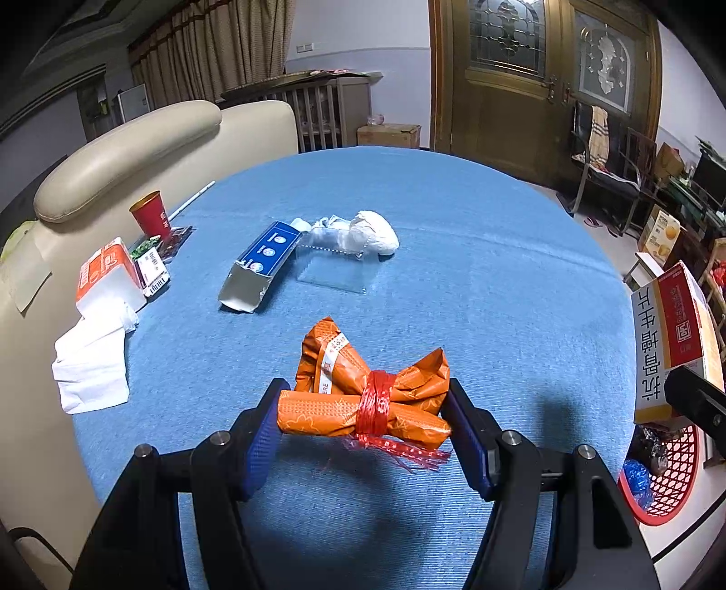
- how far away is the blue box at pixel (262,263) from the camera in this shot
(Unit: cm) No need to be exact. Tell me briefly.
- The estimated depth of the blue box at pixel (262,263) from the camera is 23cm.
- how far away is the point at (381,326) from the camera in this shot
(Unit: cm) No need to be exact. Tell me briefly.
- The estimated depth of the point at (381,326) from the camera is 24cm.
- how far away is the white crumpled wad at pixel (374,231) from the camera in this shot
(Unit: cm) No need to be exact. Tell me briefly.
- The estimated depth of the white crumpled wad at pixel (374,231) from the camera is 27cm.
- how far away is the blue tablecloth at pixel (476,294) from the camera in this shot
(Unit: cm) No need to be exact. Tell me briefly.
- The estimated depth of the blue tablecloth at pixel (476,294) from the camera is 25cm.
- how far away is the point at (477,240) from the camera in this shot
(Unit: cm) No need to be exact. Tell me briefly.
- The estimated depth of the point at (477,240) from the camera is 32cm.
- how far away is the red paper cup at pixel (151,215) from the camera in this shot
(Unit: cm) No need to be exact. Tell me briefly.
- The estimated depth of the red paper cup at pixel (151,215) from the camera is 35cm.
